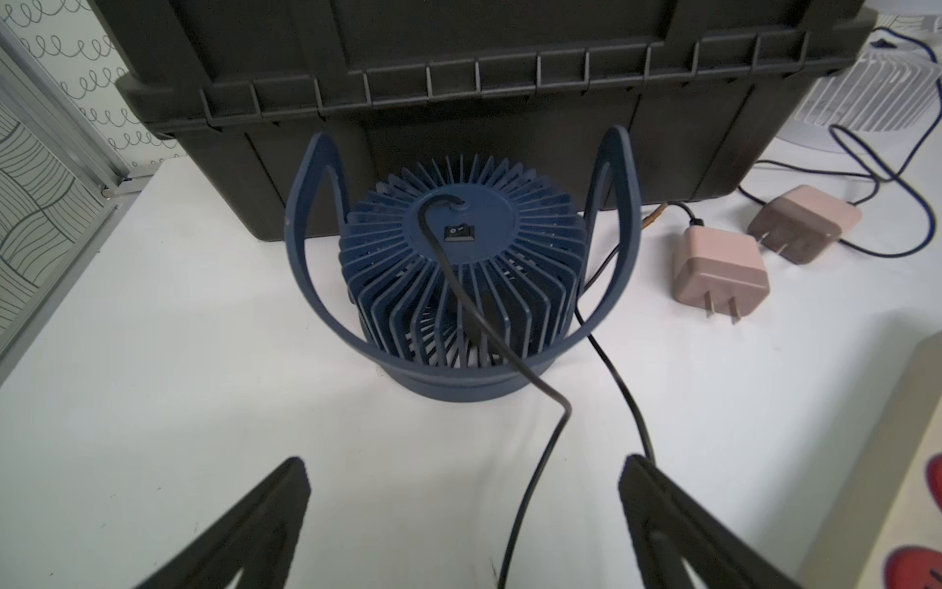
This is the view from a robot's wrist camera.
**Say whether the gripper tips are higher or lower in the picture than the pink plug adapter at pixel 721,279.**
Lower.

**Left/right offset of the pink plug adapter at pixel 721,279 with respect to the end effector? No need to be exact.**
Right: 0.14 meters.

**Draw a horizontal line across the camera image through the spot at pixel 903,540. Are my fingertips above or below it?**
Above.

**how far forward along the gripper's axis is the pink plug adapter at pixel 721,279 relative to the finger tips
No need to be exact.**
0.10 meters.

